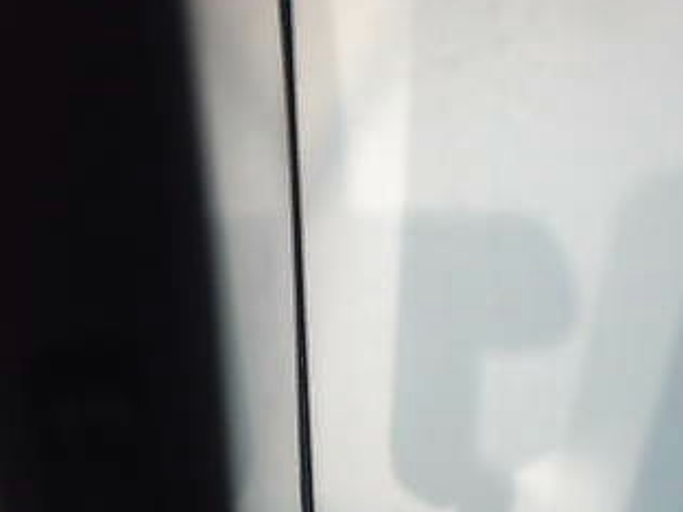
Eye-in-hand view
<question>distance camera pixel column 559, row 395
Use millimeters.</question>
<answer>That's 176 mm.</answer>
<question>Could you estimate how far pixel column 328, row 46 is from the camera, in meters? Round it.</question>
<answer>Roughly 0.18 m from the viewpoint.</answer>
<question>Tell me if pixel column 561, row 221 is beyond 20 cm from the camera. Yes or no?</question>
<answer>No.</answer>
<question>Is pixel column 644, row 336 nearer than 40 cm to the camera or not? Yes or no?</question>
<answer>Yes.</answer>
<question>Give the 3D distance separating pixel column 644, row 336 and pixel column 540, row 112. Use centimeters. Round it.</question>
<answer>It's about 4 cm.</answer>
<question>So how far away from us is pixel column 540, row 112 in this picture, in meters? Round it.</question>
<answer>0.16 m, roughly.</answer>
